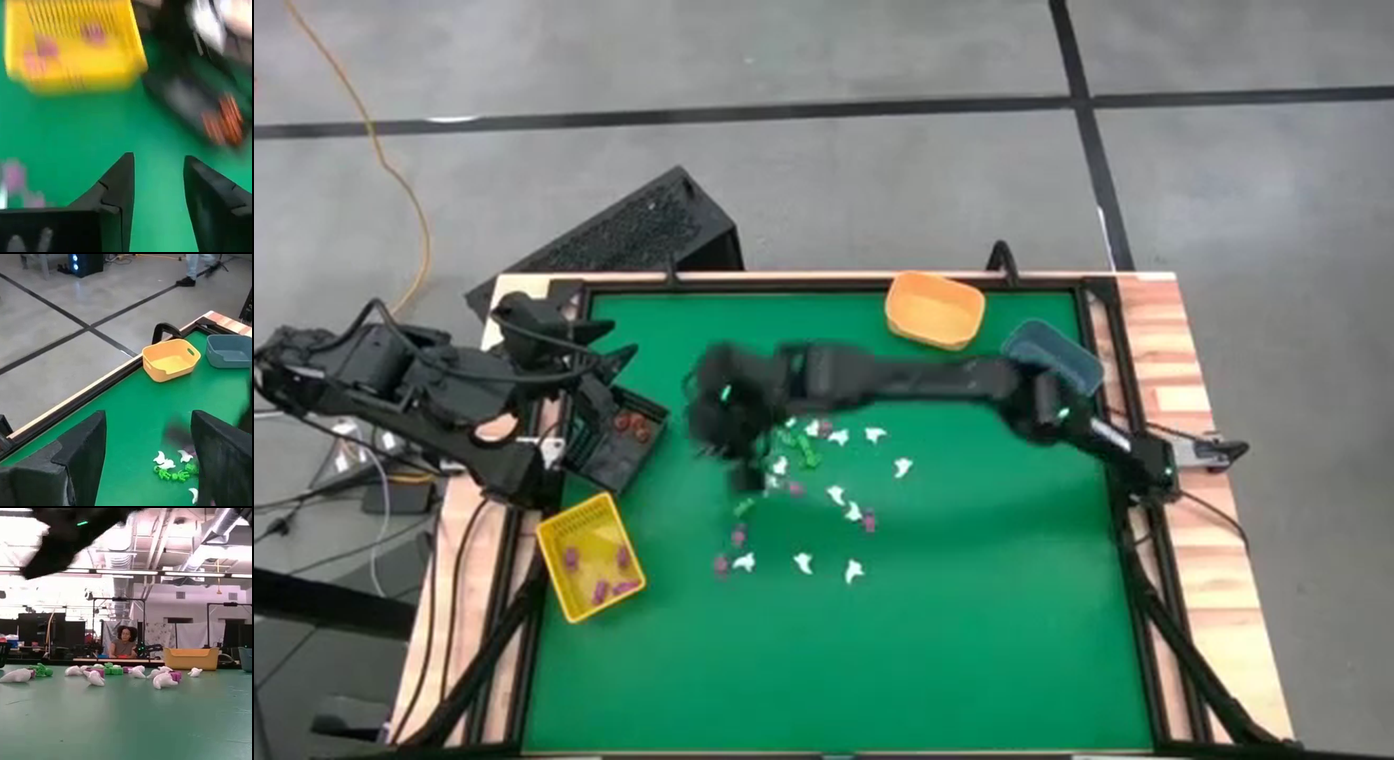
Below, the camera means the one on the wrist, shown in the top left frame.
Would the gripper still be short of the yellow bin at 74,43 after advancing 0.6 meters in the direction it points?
no
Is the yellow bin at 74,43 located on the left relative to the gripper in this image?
yes
